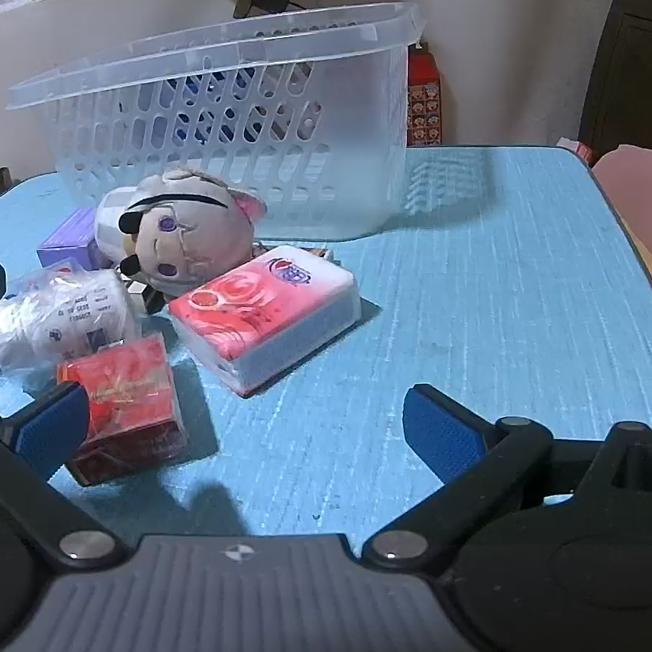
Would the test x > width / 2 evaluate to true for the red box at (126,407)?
no
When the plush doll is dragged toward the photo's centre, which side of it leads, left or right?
right
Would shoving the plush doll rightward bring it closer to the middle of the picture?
yes
